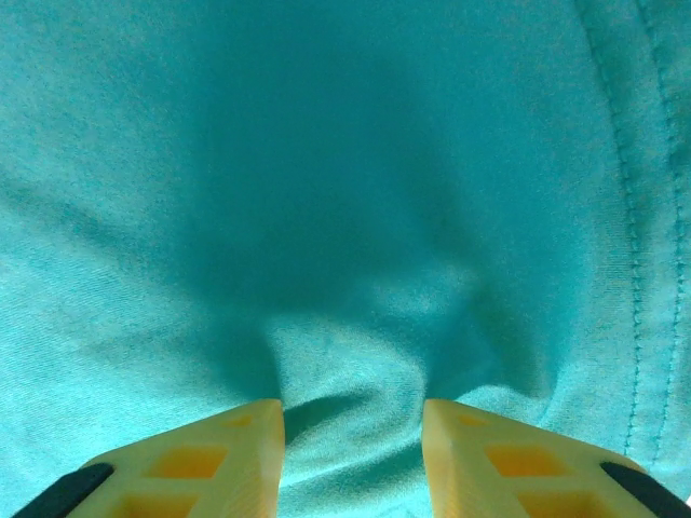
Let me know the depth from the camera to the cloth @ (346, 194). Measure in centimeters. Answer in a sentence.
Along the camera's viewing axis, the cloth @ (346, 194) is 7.9 cm out.
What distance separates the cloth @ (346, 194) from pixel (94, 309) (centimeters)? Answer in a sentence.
Measured point to point, the cloth @ (346, 194) and pixel (94, 309) are 5.9 cm apart.
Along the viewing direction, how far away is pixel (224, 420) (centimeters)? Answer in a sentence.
Judging by eye, pixel (224, 420) is 7.8 cm from the camera.
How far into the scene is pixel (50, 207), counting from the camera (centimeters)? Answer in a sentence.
The distance from the camera to pixel (50, 207) is 7.9 cm.
